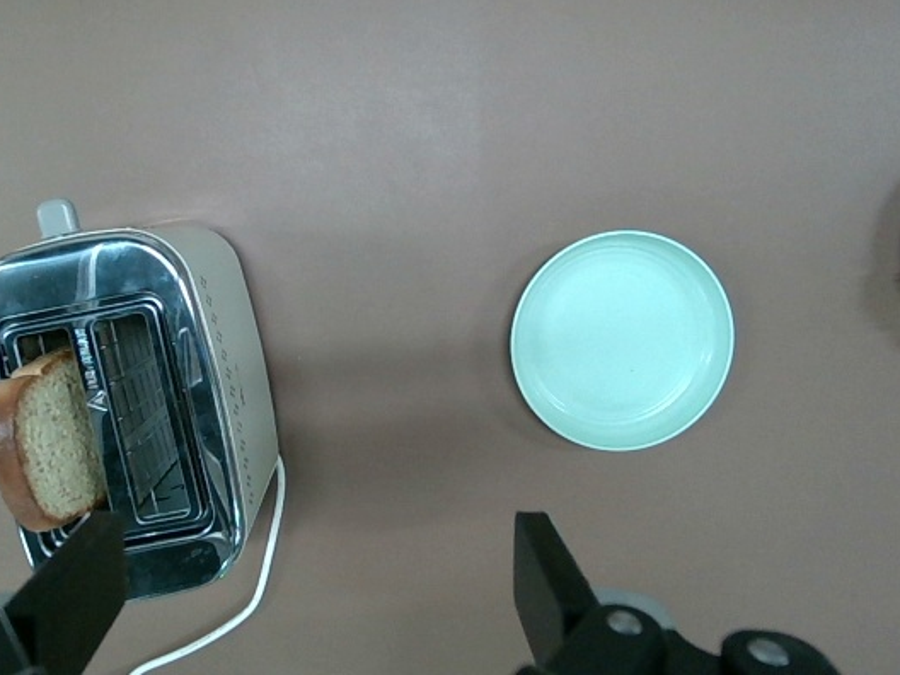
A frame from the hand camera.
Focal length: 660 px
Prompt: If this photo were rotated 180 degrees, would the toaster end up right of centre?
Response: yes

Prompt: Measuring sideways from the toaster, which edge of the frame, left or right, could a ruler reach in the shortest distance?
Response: left

